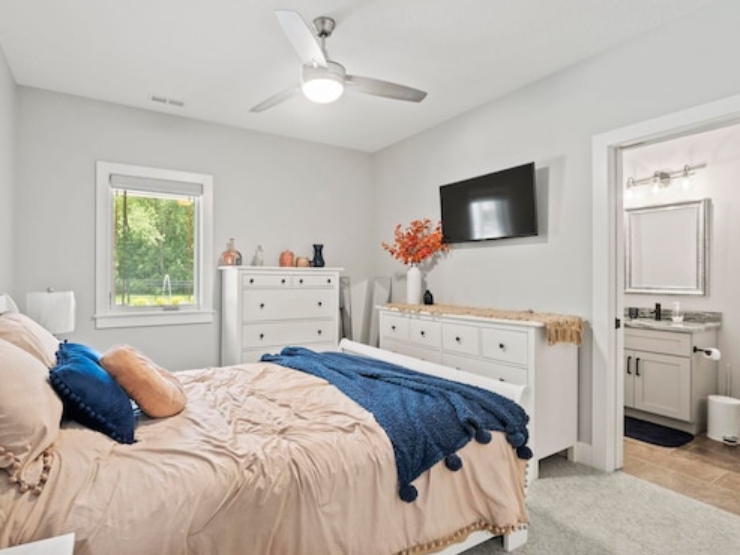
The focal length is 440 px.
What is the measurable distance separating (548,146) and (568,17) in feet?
3.04

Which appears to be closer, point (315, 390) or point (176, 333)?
point (315, 390)

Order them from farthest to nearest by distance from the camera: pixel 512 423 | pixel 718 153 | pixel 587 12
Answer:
pixel 718 153 > pixel 587 12 > pixel 512 423

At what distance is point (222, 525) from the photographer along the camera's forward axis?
1.24 meters

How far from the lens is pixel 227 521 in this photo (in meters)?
1.25

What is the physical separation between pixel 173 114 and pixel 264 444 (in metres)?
3.36

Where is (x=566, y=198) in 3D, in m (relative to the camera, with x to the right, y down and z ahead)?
(1.37, -0.56, 3.20)

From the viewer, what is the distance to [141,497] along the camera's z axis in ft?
3.83

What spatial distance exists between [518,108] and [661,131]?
1.07 m

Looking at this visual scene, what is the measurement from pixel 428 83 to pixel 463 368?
7.05 feet

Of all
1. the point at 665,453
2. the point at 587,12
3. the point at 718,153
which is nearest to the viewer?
the point at 587,12

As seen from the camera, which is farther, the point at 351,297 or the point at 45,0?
the point at 351,297

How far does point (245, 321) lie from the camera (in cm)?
376

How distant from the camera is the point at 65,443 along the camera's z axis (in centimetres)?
128

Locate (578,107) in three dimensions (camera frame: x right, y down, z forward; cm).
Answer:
(142, -117, 311)

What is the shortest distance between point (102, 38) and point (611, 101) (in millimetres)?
3227

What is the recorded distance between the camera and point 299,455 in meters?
1.46

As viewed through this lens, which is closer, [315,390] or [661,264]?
[315,390]

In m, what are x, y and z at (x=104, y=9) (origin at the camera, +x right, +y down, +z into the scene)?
(-1.46, -1.47, 2.29)

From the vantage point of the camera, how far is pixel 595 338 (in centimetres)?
300

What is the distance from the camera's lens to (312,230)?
15.2ft

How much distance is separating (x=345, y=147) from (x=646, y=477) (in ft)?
12.9

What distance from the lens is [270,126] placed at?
414cm
